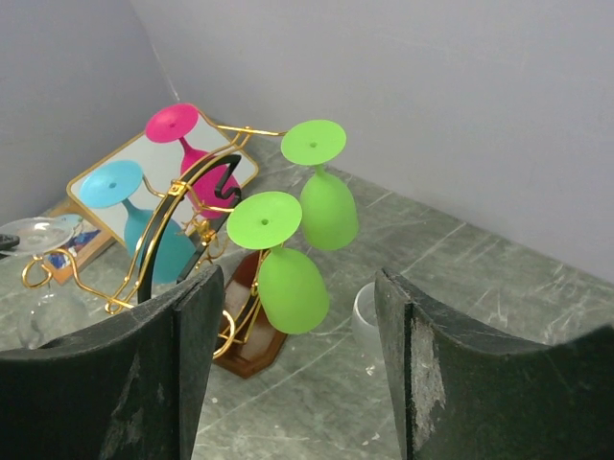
### How far off is the spot at pixel 177,352 from whoever took this picture (cm)? Round it.
Approximately 10 cm.

### Depth reading at the spot at pixel 349,277 (cm)? Round it.
Approximately 63 cm.

### Depth estimate for the spot at pixel 412,24, please. Report lengths in cm. Round it.
Roughly 49 cm from the viewpoint.

### what is distance of the spot at pixel 338,417 to the camera
Report lengths in cm. Round it.
Roughly 50 cm from the viewpoint.

### Depth reading at the spot at pixel 457,67 (cm)? Round it.
I'd say 49 cm.

### How far does the spot at pixel 338,417 sit from the spot at pixel 462,99 (cm)? Round it.
That's roughly 46 cm.

### Give an estimate of the distance between the spot at pixel 349,277 and the spot at pixel 457,67. Report lengths in cm. Round it.
They're about 35 cm apart.

### Where along the depth axis is the spot at pixel 462,99, counting from the camera (cm)? Round it.
Close to 52 cm.

